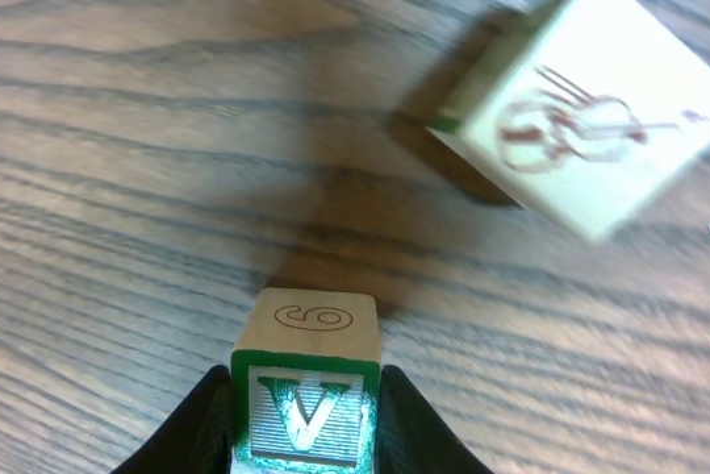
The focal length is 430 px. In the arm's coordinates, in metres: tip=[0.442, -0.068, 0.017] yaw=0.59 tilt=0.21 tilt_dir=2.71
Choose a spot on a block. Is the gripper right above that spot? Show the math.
Block: pixel (304, 394)
Where the gripper would land: (294, 388)
Offset right in the image ≈ 0.002 m
Offset up in the image ≈ 0.007 m
Image right, in the arm's axes = (cos(yaw), sin(yaw)) = (cos(0.59), sin(0.59)) = (0.831, 0.556)
Image up, in the arm's axes = (-sin(yaw), cos(yaw)) = (-0.556, 0.831)
Move = offset right × image right + offset up × image up = 0.002 × (0.831, 0.556) + 0.007 × (-0.556, 0.831) = (-0.002, 0.007) m
Target = tip + move = (0.442, -0.068) + (-0.002, 0.007) = (0.440, -0.061) m
Length of the move = √((-0.002)² + 0.007²) = 0.007 m
Lined up (within 0.02 m)? 0.007 < 0.02, so yes
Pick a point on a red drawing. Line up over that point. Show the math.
Red drawing: pixel (567, 112)
Where the gripper would land: (294, 388)
Offset right in the image ≈ 0.042 m
Offset up in the image ≈ 0.060 m
Image right, in the arm's axes = (cos(yaw), sin(yaw)) = (cos(0.59), sin(0.59)) = (0.831, 0.556)
Image up, in the arm's axes = (-sin(yaw), cos(yaw)) = (-0.556, 0.831)
Move = offset right × image right + offset up × image up = 0.042 × (0.831, 0.556) + 0.060 × (-0.556, 0.831) = (0.002, 0.073) m
Target = tip + move = (0.442, -0.068) + (0.002, 0.073) = (0.444, 0.005) m
Length of the move = √(0.002² + 0.073²) = 0.073 m
Lined up before the move (within 0.02 m)? 0.073 ≥ 0.02, so no
